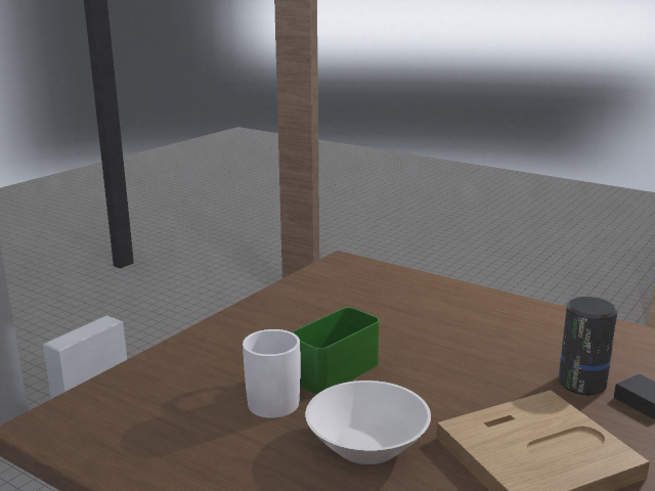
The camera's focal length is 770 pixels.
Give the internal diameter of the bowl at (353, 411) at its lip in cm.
14.3
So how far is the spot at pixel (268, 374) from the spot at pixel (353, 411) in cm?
11.9
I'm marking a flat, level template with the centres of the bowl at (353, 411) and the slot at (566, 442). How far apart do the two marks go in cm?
23.6
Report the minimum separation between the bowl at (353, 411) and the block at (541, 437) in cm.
2.2
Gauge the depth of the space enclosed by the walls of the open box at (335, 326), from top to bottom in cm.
6.9
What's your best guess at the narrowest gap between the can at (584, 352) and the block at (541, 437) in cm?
4.8
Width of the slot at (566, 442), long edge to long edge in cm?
4.2
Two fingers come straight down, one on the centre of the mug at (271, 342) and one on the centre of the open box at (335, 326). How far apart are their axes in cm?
11.9
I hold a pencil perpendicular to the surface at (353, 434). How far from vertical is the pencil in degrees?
0
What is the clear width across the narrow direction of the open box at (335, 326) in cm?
6.5
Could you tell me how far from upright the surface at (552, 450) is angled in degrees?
90
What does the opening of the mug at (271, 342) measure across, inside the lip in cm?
6.6
